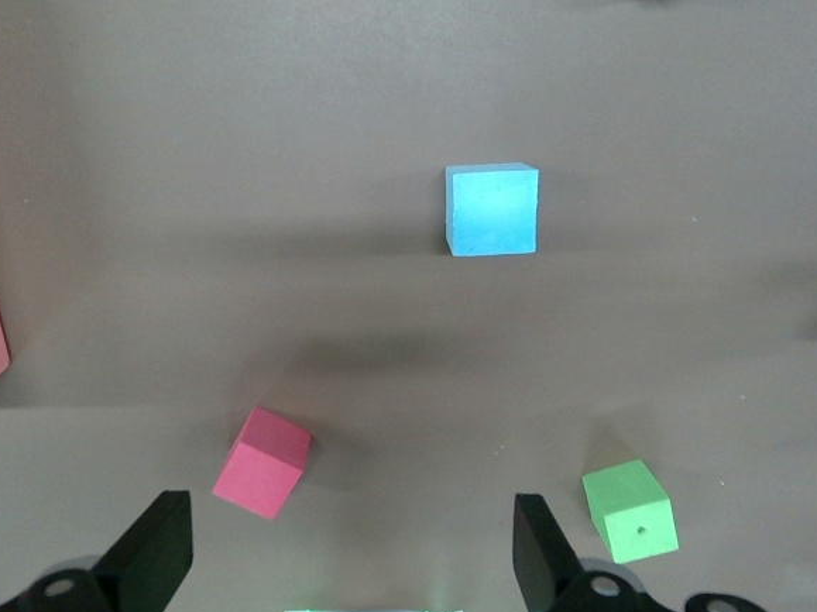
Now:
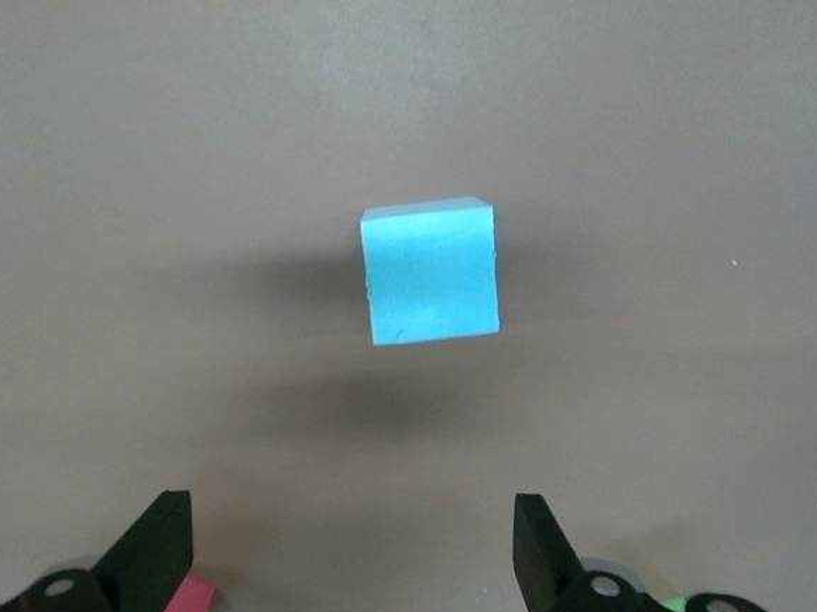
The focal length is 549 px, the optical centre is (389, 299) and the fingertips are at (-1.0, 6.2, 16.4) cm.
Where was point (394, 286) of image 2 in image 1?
[470, 218]
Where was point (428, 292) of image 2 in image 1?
[492, 223]
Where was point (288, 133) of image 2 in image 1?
[397, 110]
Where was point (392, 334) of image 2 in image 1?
[466, 250]
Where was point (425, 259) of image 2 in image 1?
[492, 201]
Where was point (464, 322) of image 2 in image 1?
[513, 244]
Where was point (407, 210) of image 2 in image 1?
[479, 169]
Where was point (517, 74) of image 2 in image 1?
[557, 79]
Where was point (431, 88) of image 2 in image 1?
[498, 85]
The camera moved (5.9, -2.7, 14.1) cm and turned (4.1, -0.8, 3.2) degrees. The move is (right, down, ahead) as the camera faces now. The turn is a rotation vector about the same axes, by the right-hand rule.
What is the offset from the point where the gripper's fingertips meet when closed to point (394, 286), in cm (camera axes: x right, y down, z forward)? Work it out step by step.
Match in image 1: (470, 218)
Lens distortion: small
Corrected for the turn = (470, 218) rotated by (-4.1, 0.8, -3.2) degrees = (474, 253)
Disparity in x = 474 − 394 = 80 px
Pixels from centre = 474 − 389 = 85 px
Depth = (focal length × move right − pixels from centre × move ahead) / disparity = (549 × 5.9 − 85 × 14.1) / 80 = (3239.1 − 1198.5) / 80 = 2040.6 / 80 = 25.5 cm
Right of the camera = (x − centre x) × depth / focal length = (394 − 389) × 25.5 / 549 = 0.2 cm
Down from the camera = (y − centre y) × depth / focal length = (286 − 299) × 25.5 / 549 = -0.6 cm
Offset = (right, down, depth) − fingertips = (0.2, -0.6, 25.5) − (-1.0, 6.2, 16.4) = (1.2, -6.8, 9.1) cm
Between the fingers? no
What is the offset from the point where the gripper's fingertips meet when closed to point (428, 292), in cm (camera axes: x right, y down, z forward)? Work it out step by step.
Match in image 1: (492, 223)
Lens distortion: small
Corrected for the turn = (492, 223) rotated by (-4.1, 0.8, -3.2) degrees = (496, 257)
Disparity in x = 496 − 428 = 68 px
Pixels from centre = 496 − 389 = 107 px
Depth = (focal length × move right − pixels from centre × move ahead) / disparity = (549 × 5.9 − 107 × 14.1) / 68 = (3239.1 − 1508.7) / 68 = 1730.4 / 68 = 25.4 cm
Right of the camera = (x − centre x) × depth / focal length = (428 − 389) × 25.4 / 549 = 1.8 cm
Down from the camera = (y − centre y) × depth / focal length = (292 − 299) × 25.4 / 549 = -0.3 cm
Offset = (right, down, depth) − fingertips = (1.8, -0.3, 25.4) − (-1.0, 6.2, 16.4) = (2.8, -6.5, 9.0) cm
Between the fingers? no
